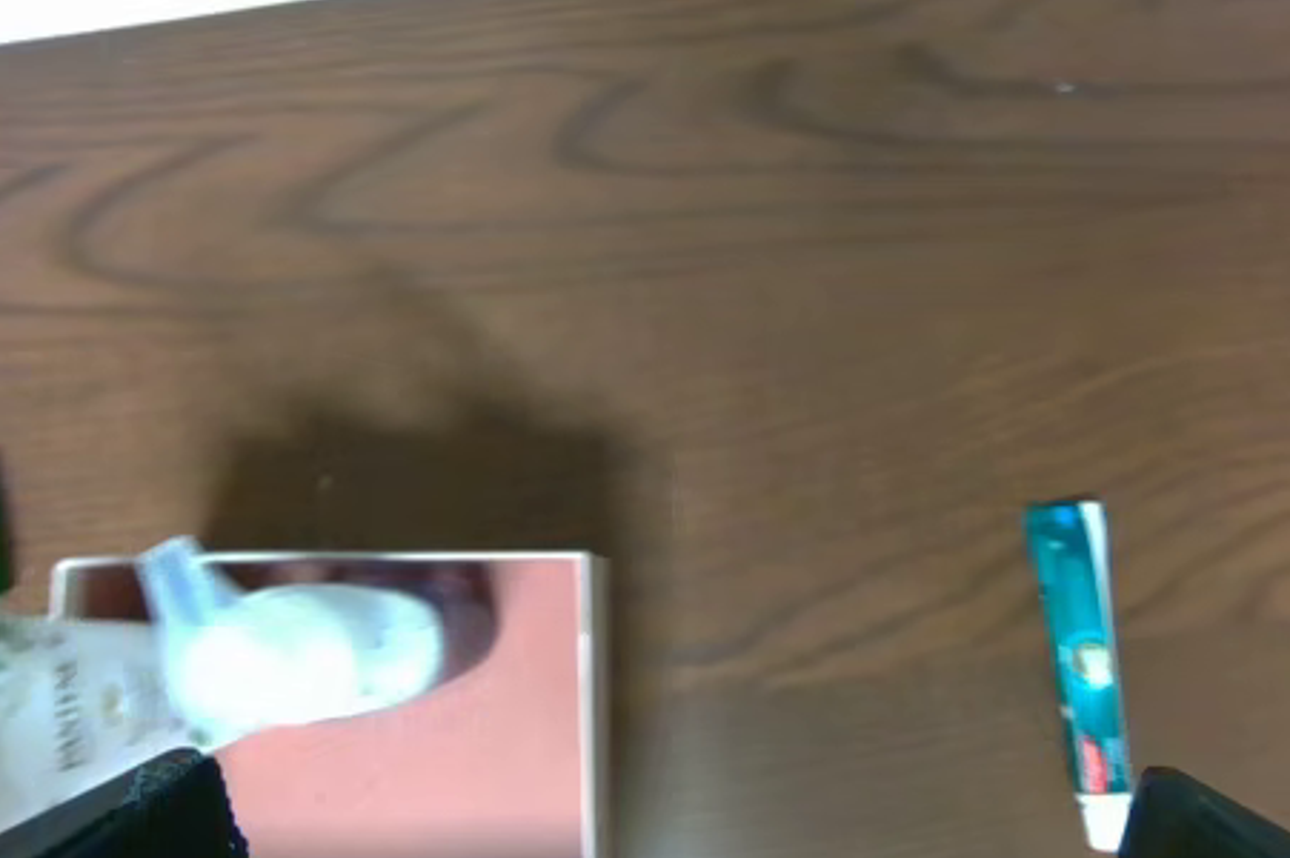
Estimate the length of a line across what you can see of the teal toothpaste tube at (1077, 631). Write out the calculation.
Physical span ≈ 14.7 cm
Edges: (1064, 502), (1100, 849)
Span in the image = √((1100 − 1064)² + (849 − 502)²) = 349 px
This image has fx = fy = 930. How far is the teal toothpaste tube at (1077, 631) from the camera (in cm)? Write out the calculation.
Distance = focal length × physical span ÷ span in the image = 930 × 14.7 ÷ 349 = 39.2 cm
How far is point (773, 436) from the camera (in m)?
0.420
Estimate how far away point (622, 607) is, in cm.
41.4
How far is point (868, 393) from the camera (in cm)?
42.1
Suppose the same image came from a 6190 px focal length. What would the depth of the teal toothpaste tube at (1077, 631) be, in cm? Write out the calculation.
Distance = focal length × physical span ÷ span in the image = 6190 × 14.7 ÷ 349 = 260.7 cm
